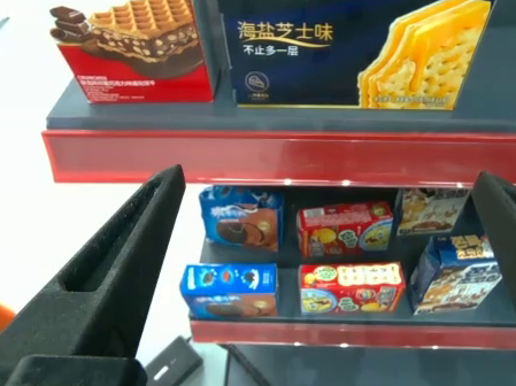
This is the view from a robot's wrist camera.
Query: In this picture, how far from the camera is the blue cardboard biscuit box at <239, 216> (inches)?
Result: Approximately 22.2 inches.
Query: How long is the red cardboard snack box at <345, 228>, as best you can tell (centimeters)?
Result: Approximately 13.8 centimeters.
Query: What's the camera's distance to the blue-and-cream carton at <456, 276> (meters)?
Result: Approximately 0.461 meters.
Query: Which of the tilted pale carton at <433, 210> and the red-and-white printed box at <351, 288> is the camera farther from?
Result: The tilted pale carton.
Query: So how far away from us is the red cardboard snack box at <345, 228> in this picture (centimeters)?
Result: Approximately 55.0 centimeters.
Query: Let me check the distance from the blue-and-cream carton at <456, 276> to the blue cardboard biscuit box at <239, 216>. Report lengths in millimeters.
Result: Approximately 308 millimeters.
